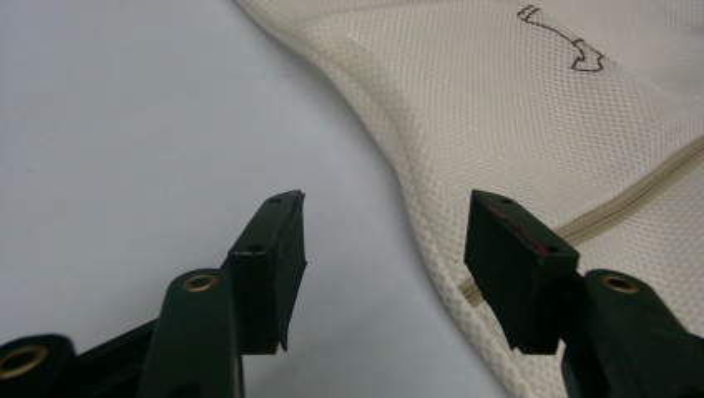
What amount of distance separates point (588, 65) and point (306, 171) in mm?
223

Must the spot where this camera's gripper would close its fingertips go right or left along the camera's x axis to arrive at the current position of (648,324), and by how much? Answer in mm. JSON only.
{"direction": "right", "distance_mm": 38}

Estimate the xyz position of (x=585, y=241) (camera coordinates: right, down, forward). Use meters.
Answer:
(0.124, 0.022, 0.190)

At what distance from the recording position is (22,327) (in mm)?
134

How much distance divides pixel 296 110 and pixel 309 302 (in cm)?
10.9

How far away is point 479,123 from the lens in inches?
8.76

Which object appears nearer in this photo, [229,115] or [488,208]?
[488,208]

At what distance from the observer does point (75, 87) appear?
0.196 m

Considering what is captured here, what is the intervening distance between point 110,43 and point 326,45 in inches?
5.09

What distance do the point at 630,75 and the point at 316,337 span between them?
0.283 meters

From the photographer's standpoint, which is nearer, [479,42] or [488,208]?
[488,208]

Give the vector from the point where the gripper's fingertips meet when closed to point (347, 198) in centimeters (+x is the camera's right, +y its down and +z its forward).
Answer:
(-1.2, -0.8, 6.9)

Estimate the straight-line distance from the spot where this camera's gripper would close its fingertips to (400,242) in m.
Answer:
0.064

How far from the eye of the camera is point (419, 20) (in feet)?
0.824

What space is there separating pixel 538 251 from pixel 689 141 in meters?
0.250

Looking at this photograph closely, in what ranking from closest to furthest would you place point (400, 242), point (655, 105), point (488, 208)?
point (488, 208)
point (400, 242)
point (655, 105)

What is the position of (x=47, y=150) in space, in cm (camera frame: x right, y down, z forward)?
(-14.8, -2.4, 17.4)

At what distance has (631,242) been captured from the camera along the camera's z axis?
7.68 inches

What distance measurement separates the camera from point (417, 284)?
0.166 metres

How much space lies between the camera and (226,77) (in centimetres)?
21.3

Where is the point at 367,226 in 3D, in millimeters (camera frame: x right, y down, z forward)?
(8, 13, 177)

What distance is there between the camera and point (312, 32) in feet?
0.732

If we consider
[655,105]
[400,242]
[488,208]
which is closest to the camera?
[488,208]

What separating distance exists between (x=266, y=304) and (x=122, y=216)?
125 mm

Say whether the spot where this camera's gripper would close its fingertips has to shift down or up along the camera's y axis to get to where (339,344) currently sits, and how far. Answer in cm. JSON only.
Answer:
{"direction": "down", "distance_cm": 5.2}

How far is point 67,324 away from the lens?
0.447ft

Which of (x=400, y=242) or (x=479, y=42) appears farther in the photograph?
(x=479, y=42)
